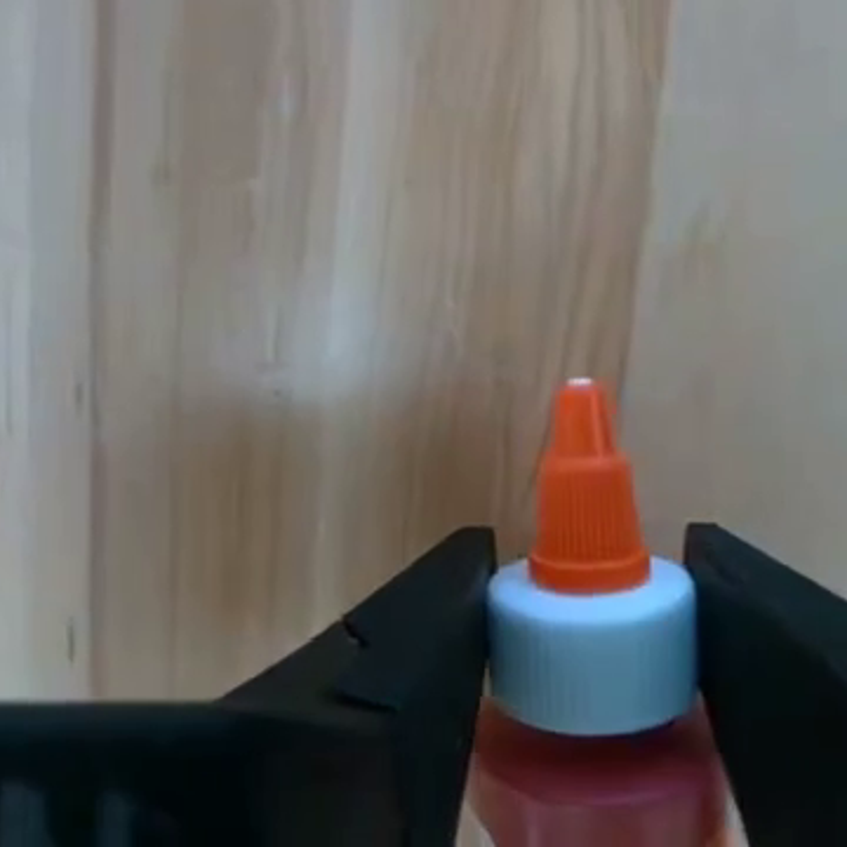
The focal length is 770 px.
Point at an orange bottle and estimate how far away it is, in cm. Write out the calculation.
Location: (598, 772)
Edge pixels: (490, 612), (692, 612)
Apparent size = 692 - 490 = 202 px
Real size ≈ 2.4 cm
Distance from the camera = focal length * real size / apparent size = 770 * 2.4 / 202 = 9.1 cm
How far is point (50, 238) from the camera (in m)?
0.105
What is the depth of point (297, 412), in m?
0.110
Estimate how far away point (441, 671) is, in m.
0.073
